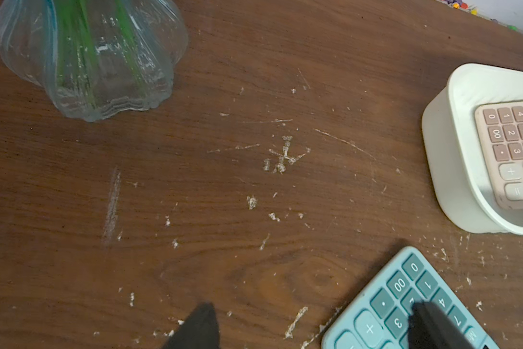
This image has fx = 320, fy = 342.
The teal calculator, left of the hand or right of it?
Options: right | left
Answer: right
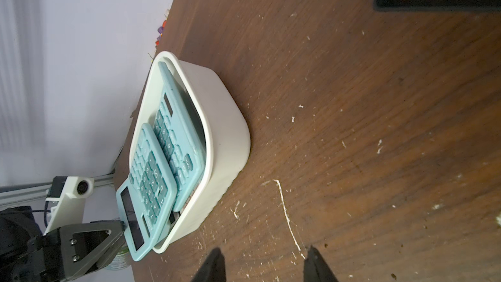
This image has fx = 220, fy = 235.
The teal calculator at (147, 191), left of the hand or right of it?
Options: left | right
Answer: left
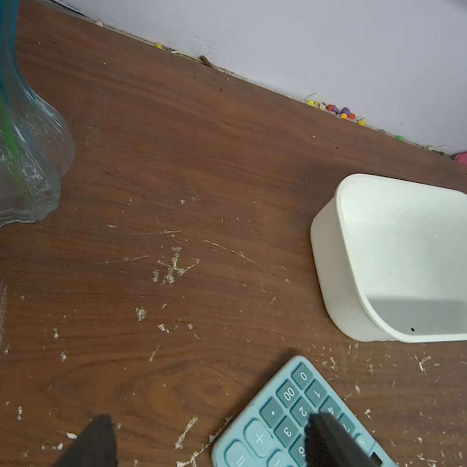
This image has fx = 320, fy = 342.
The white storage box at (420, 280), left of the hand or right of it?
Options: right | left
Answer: right
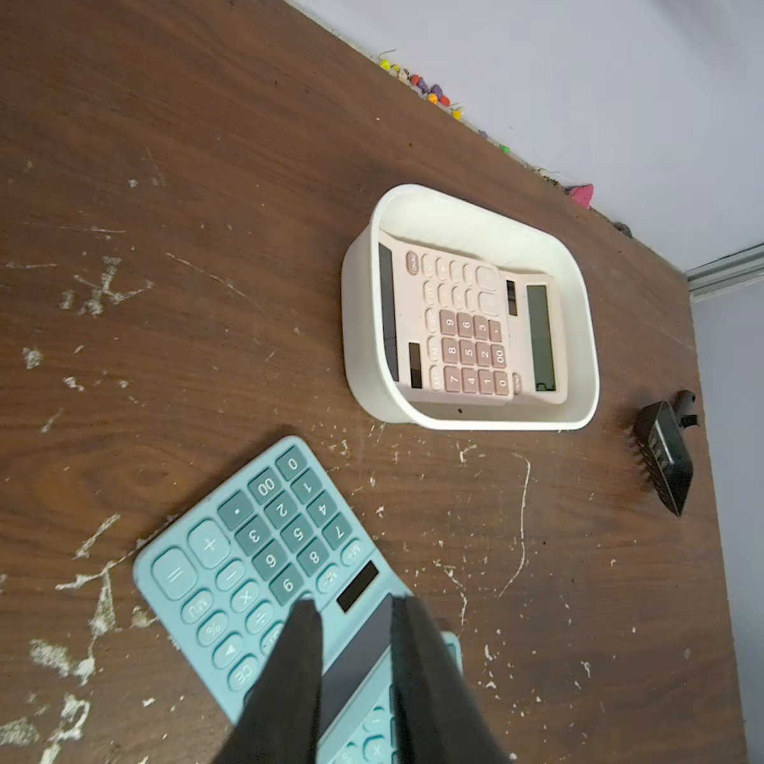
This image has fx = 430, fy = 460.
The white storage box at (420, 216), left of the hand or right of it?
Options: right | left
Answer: right
